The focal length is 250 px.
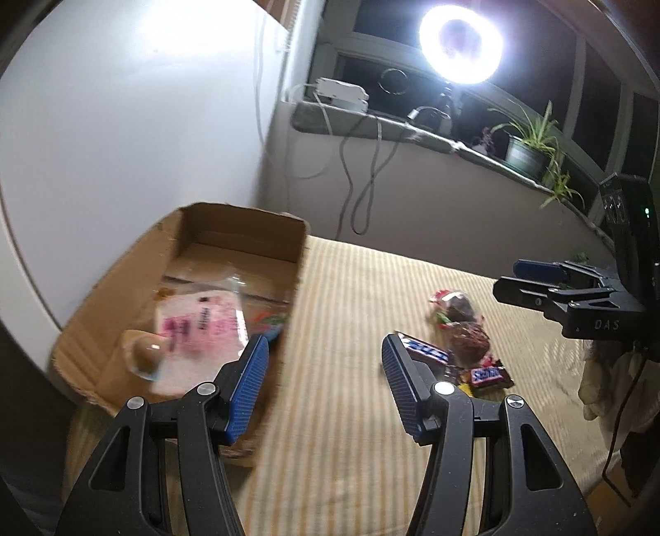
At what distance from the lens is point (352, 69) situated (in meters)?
1.02

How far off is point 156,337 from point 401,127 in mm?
636

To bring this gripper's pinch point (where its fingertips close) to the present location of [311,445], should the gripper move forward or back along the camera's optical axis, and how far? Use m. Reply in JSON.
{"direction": "forward", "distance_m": 0.027}

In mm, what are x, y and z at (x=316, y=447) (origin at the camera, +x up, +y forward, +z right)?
(-131, 157, -7)

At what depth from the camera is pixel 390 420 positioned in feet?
0.60

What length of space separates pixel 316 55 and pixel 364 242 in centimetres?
100.9

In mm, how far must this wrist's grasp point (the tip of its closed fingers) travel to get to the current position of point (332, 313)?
142

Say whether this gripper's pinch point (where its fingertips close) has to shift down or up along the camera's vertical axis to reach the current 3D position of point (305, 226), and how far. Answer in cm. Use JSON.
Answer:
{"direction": "up", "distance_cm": 8.8}

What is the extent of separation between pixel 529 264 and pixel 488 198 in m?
0.53

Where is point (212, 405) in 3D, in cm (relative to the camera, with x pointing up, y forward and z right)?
(-4.3, 6.8, -3.7)

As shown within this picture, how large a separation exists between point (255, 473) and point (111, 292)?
0.630 feet

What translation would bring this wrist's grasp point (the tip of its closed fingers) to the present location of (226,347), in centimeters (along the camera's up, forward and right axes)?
(-1.8, 3.3, -7.0)

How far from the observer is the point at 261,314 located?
0.24 metres

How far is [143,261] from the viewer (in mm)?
215

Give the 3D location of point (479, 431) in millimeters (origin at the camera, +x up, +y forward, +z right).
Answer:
(-52, 60, 50)

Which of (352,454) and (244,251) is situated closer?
(352,454)

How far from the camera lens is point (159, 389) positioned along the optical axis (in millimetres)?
129

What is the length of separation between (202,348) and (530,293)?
0.23m

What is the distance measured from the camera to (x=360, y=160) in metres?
0.59

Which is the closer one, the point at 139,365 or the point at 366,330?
the point at 139,365

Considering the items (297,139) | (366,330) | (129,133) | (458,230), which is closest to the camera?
(129,133)

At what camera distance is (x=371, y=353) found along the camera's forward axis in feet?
0.79

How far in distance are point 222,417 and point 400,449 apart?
0.17 metres

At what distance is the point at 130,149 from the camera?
0.16m

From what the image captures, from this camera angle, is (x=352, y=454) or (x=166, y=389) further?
(x=352, y=454)

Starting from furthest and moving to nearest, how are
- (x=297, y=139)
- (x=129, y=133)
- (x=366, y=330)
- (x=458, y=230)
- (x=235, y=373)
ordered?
(x=458, y=230) → (x=297, y=139) → (x=366, y=330) → (x=129, y=133) → (x=235, y=373)

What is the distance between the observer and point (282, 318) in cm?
21.8
